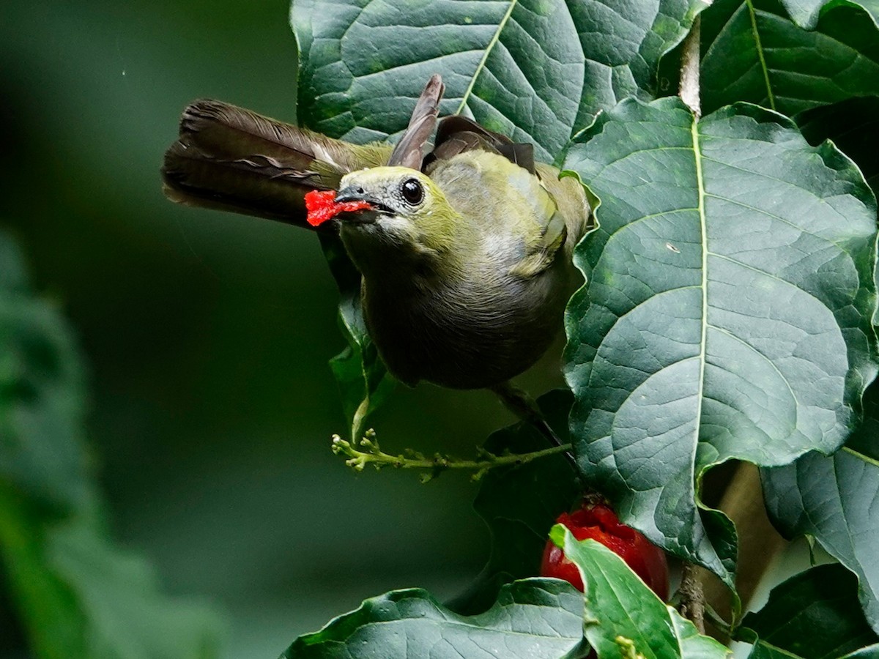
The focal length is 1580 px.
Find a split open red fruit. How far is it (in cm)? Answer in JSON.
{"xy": [614, 541], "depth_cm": 39.0}
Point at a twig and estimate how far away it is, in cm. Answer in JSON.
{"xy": [425, 462], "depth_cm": 42.0}
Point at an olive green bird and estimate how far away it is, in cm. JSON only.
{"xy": [416, 230], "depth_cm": 45.5}
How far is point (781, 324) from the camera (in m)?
0.369
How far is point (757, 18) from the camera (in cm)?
44.4
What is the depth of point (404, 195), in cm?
44.6
